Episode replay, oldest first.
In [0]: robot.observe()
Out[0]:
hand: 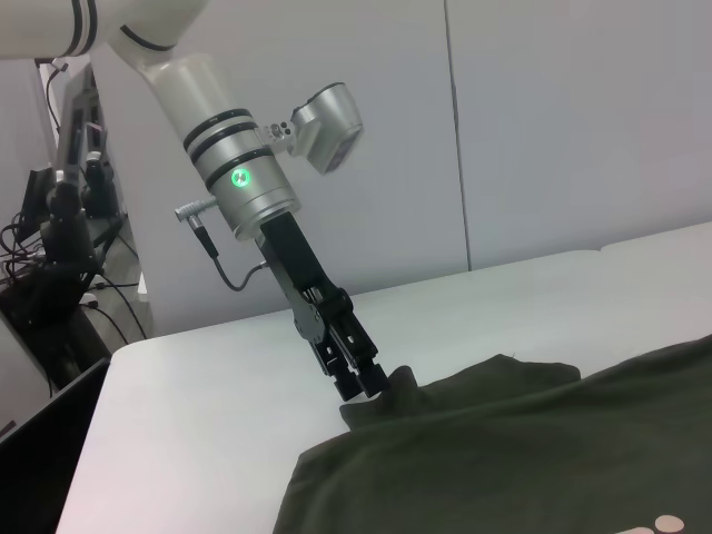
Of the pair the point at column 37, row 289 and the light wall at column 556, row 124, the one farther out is the point at column 37, row 289.
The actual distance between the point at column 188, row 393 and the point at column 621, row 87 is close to 63.4 centimeters.
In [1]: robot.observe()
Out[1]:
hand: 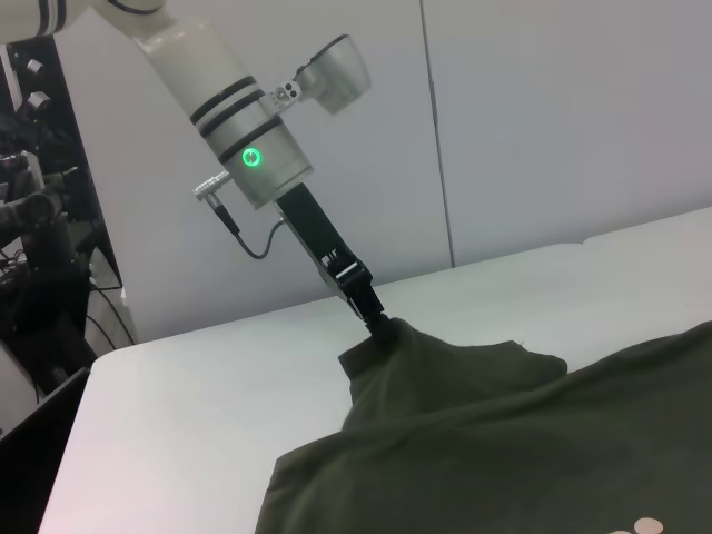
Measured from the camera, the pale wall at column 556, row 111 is 84.6 centimeters away.
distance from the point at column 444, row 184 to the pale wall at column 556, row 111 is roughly 16.6 centimeters
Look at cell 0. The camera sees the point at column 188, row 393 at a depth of 62.2 centimeters.
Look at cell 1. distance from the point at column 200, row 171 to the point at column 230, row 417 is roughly 33.1 centimeters
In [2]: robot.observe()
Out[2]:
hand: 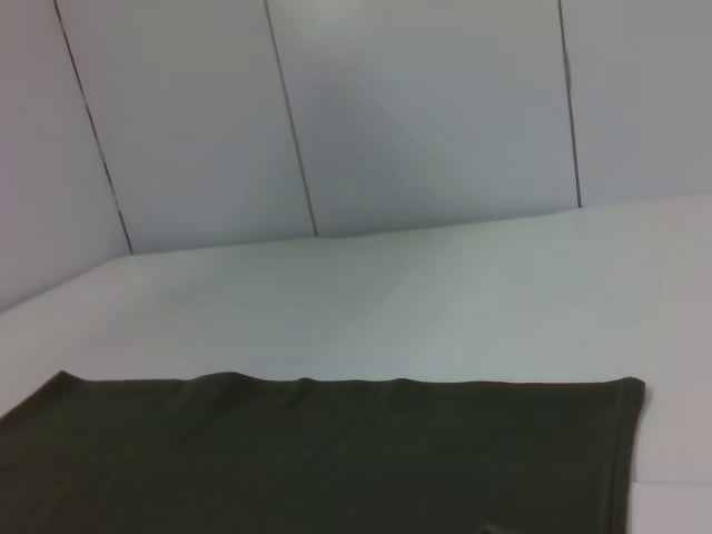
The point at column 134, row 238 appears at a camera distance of 119.1 centimeters.
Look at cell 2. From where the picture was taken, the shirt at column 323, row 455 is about 44.0 centimeters away.
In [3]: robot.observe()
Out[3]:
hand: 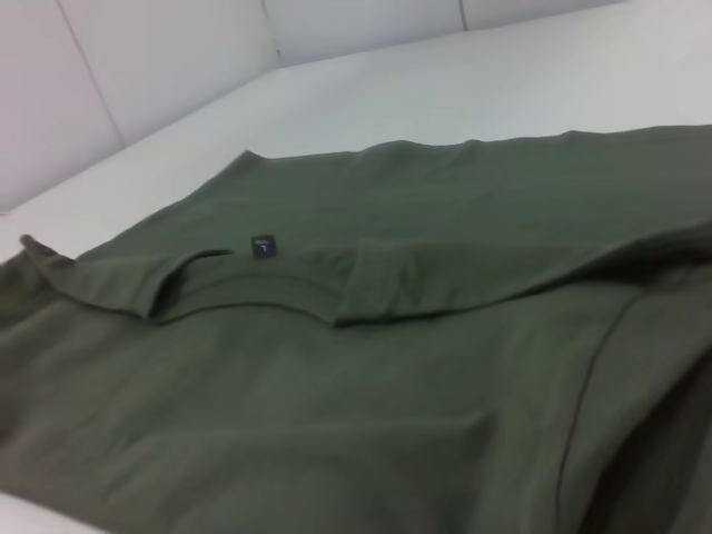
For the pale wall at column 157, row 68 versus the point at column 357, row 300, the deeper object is the pale wall at column 157, row 68.
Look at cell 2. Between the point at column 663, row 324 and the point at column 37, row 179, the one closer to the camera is the point at column 663, row 324.
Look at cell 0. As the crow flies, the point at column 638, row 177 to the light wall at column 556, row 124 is 13.7 centimeters.
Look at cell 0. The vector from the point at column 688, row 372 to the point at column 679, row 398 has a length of 4.7 centimeters.
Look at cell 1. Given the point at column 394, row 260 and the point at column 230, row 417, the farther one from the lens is the point at column 394, row 260.
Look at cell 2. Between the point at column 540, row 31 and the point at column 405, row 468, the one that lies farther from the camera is the point at column 540, row 31.
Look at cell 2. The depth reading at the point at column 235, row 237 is 110.0 centimeters.
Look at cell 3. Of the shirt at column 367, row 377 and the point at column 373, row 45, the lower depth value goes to the shirt at column 367, row 377.
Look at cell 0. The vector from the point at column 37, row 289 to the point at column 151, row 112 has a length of 85.2 centimeters.
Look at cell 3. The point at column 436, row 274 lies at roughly 37.9 centimeters from the camera.
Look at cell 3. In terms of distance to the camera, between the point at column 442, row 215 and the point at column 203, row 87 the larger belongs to the point at column 203, row 87.
